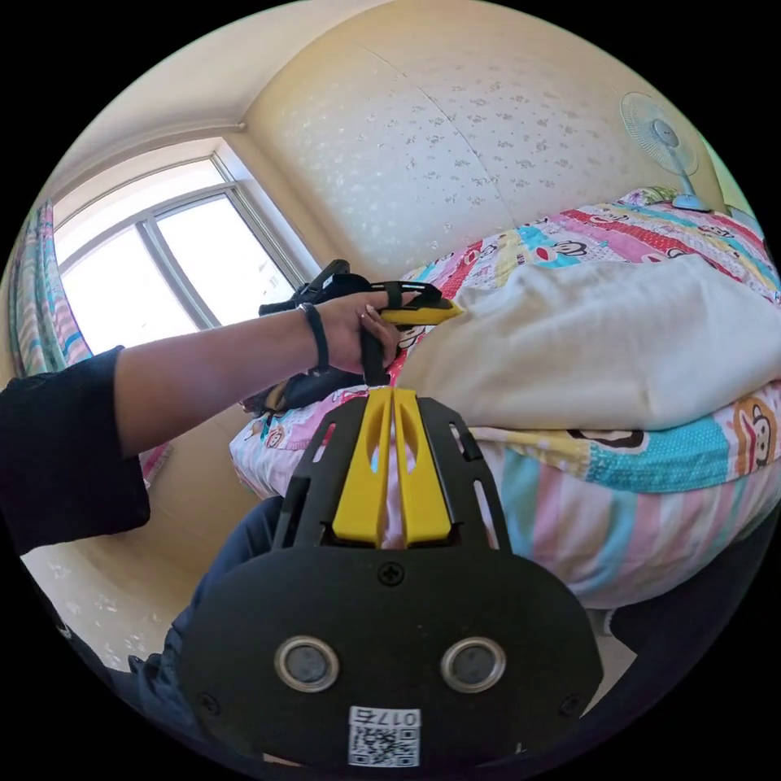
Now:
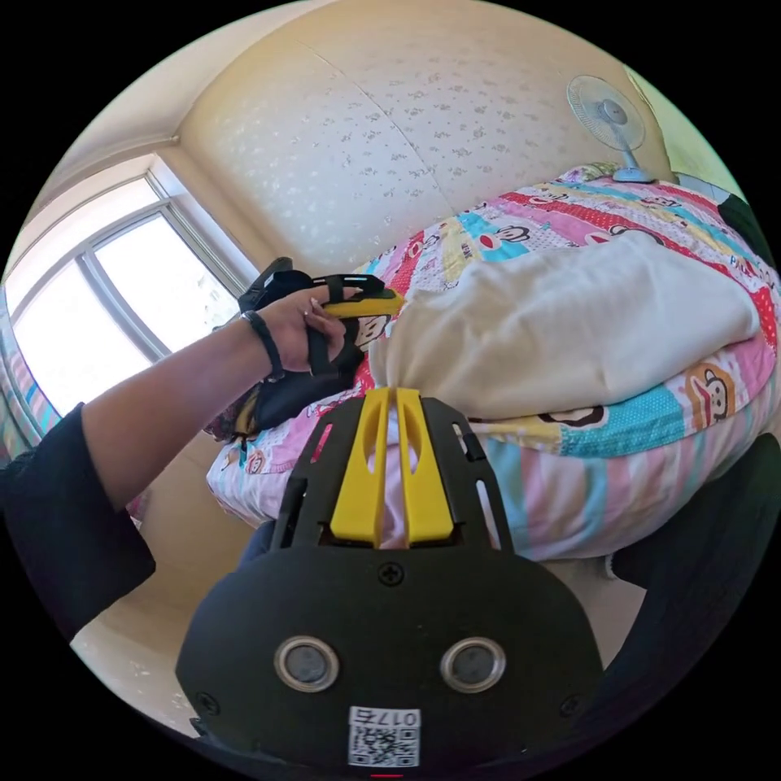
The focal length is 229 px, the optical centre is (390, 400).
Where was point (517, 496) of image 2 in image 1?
[527, 522]
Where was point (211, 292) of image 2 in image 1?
[271, 278]
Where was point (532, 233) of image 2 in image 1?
[589, 249]
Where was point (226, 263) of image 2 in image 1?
[286, 250]
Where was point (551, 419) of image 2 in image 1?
[582, 436]
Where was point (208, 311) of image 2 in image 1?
[266, 296]
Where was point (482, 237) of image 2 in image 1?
[539, 249]
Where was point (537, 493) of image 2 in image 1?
[550, 522]
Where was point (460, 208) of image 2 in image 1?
[520, 221]
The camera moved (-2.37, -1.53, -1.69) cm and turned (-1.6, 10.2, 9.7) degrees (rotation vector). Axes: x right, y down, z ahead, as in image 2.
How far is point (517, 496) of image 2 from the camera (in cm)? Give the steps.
In image 1: (527, 522)
Lens distortion: too large to triangulate
Estimated depth ≈ 16.1 cm
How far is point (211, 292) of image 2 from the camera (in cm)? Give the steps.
In image 1: (271, 278)
Lens distortion: too large to triangulate
Estimated depth ≈ 123.8 cm
